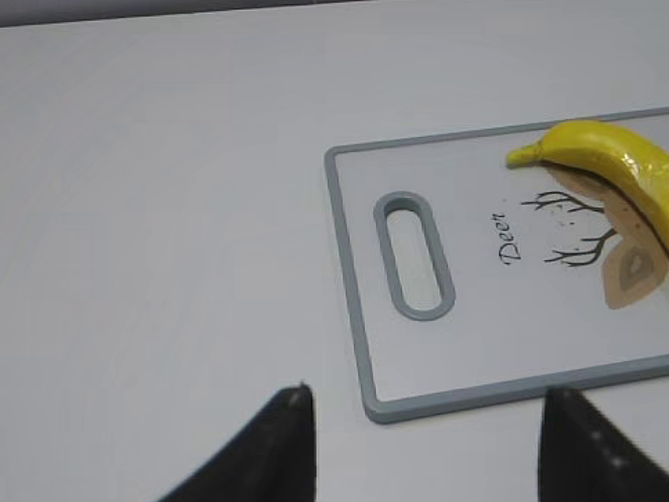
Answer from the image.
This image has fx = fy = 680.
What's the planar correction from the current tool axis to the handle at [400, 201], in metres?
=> 0.014 to the left / 0.058 down
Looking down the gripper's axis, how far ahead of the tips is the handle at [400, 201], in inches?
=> 14.5
